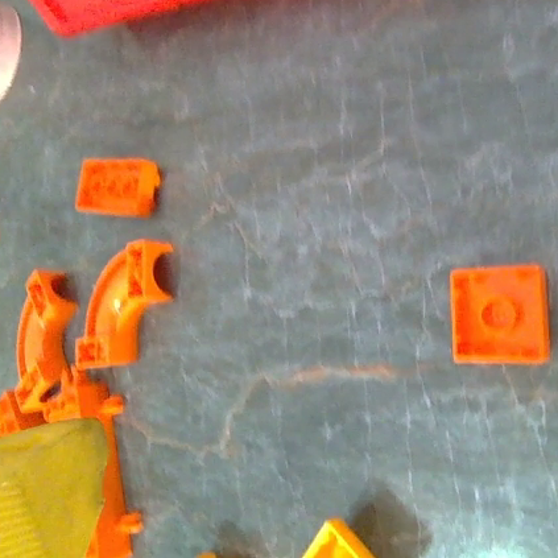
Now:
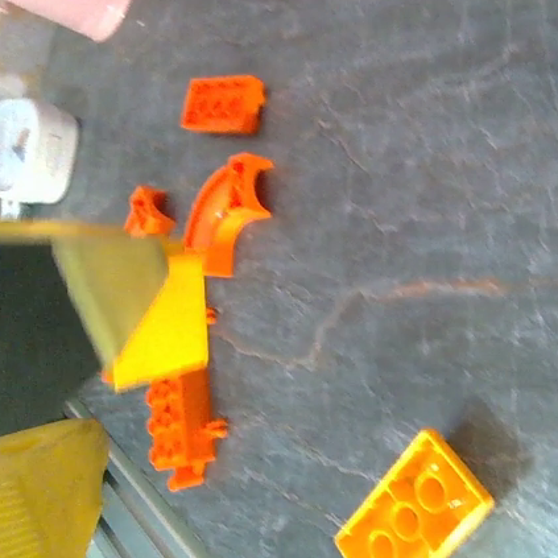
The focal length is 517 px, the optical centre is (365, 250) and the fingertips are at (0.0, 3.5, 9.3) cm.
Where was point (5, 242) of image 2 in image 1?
out of view
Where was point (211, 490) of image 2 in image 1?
out of view
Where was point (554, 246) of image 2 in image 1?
[435, 332]
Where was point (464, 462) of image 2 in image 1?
[368, 548]
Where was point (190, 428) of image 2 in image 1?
[103, 525]
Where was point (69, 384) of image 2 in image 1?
out of view
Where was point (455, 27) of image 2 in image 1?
[336, 119]
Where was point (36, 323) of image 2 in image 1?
out of view
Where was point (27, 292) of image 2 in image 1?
out of view
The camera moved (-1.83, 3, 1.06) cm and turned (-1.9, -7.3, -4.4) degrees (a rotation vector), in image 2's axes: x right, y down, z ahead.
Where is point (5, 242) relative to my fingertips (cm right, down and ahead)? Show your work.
Match in image 1: out of view, so can't triangulate
Depth ≈ 11.5 cm
Right of the camera = (x - centre x) · depth / focal length = (5 - 365) · 11.5 / 517 = -8.0 cm
Down from the camera = (y - centre y) · depth / focal length = (242 - 250) · 11.5 / 517 = -0.2 cm
Offset = (right, down, depth) - fingertips = (-8.0, -0.2, 11.5) - (0.0, 3.5, 9.3) = (-8.0, -3.7, 2.2) cm
Would the fingertips close on that exact spot? no
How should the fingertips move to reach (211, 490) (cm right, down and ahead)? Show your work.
Match in image 1: out of view, so can't triangulate
Depth ≈ 28.7 cm
Right of the camera = (x - centre x) · depth / focal length = (211 - 365) · 28.7 / 517 = -8.5 cm
Down from the camera = (y - centre y) · depth / focal length = (490 - 250) · 28.7 / 517 = 13.3 cm
Offset = (right, down, depth) - fingertips = (-8.5, 13.3, 28.7) - (0.0, 3.5, 9.3) = (-8.5, 9.8, 19.4) cm
Would the fingertips close on that exact spot? no
